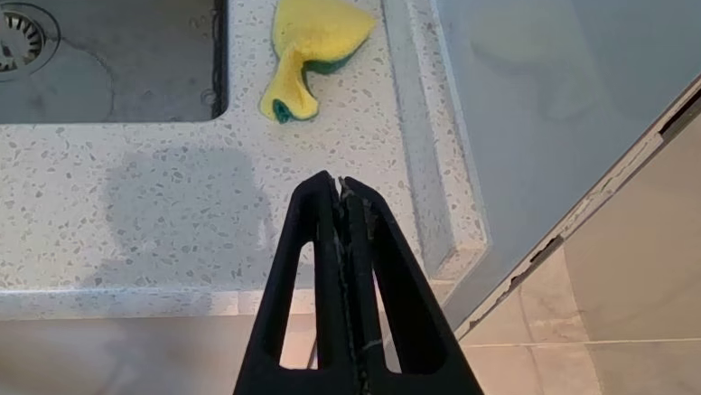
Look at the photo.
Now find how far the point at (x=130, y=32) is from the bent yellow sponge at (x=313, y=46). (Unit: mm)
Around 377 mm, point to point.

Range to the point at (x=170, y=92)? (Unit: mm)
Estimated at 585 mm.

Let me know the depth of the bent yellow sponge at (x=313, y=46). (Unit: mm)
328 mm, roughly.

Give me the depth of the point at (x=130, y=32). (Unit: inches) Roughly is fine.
Roughly 24 in from the viewpoint.

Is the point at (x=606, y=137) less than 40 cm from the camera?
yep

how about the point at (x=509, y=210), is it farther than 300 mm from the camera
nope

